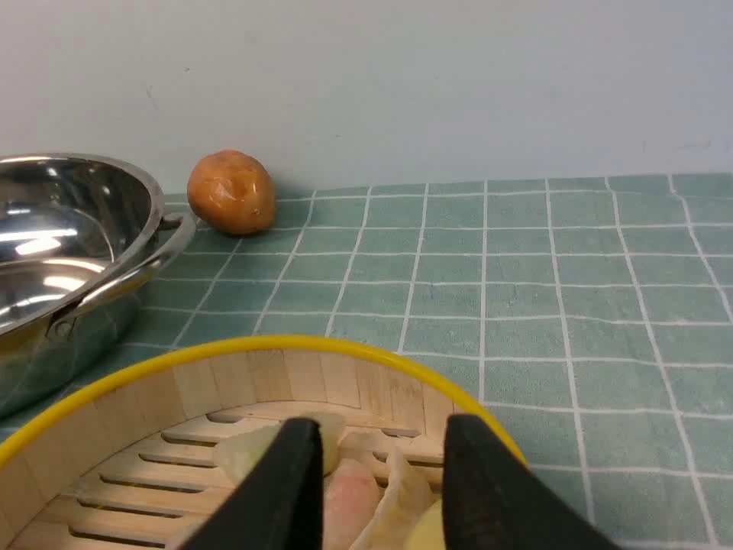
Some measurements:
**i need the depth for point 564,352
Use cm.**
Point 564,352 sits about 38.3 centimeters away.

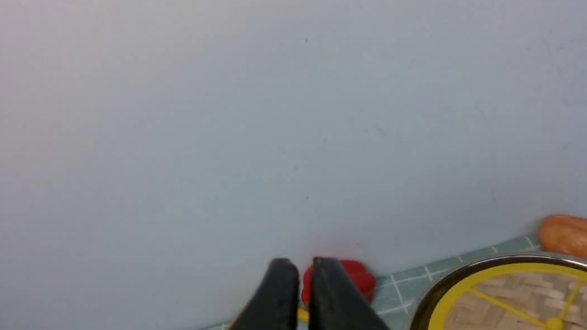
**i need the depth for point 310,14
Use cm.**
Point 310,14 sits about 45.0 centimeters away.

